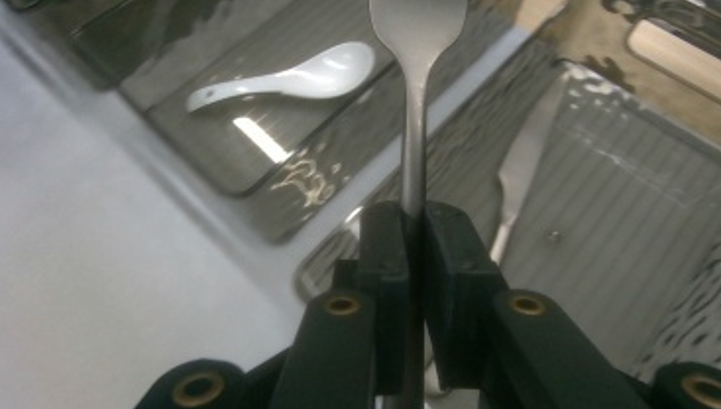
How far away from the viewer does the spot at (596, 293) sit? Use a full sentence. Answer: From the viewpoint of this photo, the spot at (596, 293) is 243 mm away.
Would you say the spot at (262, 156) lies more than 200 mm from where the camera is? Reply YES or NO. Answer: YES.
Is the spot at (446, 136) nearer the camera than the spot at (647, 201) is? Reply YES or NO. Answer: YES.
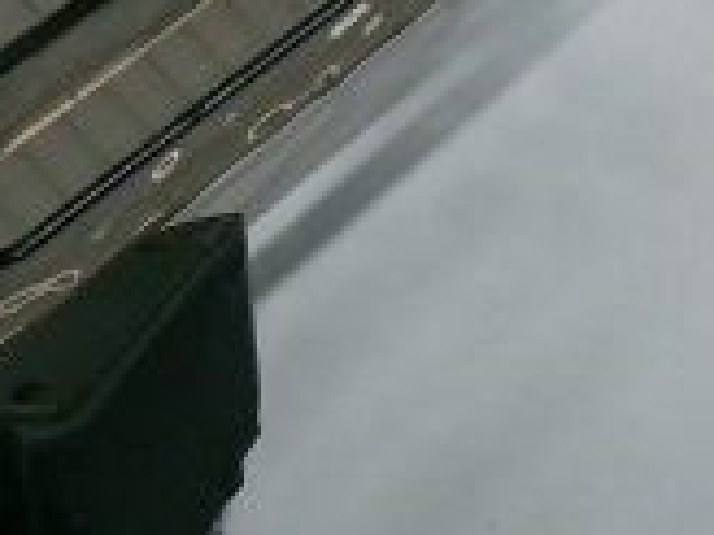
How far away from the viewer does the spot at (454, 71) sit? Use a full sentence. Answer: From the viewpoint of this photo, the spot at (454, 71) is 201 mm away.
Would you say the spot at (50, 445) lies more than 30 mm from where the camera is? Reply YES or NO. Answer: YES.
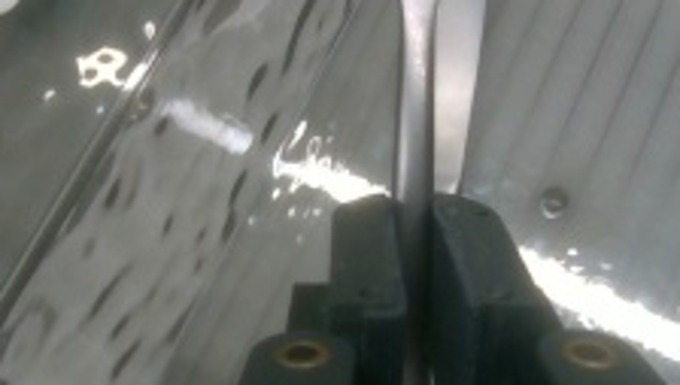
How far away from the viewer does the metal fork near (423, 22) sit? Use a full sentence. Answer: From the viewpoint of this photo, the metal fork near (423, 22) is 106 mm away.
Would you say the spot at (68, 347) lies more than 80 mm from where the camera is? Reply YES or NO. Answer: YES.
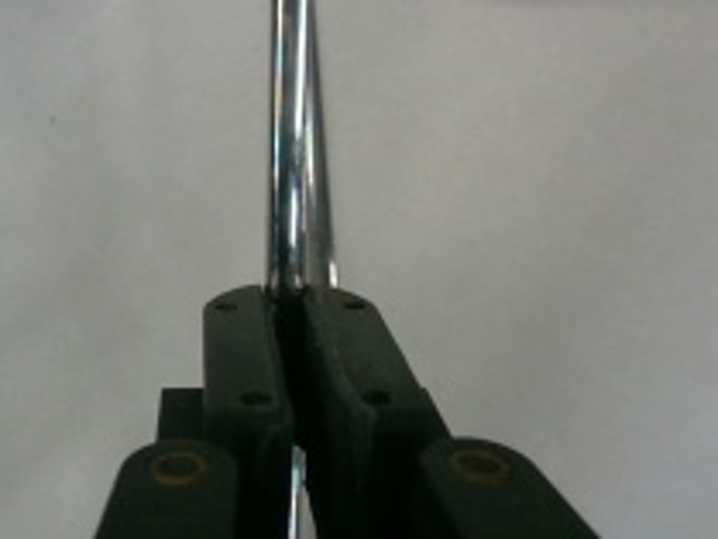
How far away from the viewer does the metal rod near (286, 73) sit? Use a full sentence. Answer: From the viewpoint of this photo, the metal rod near (286, 73) is 148 mm away.
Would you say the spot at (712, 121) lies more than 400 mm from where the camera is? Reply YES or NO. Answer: NO.
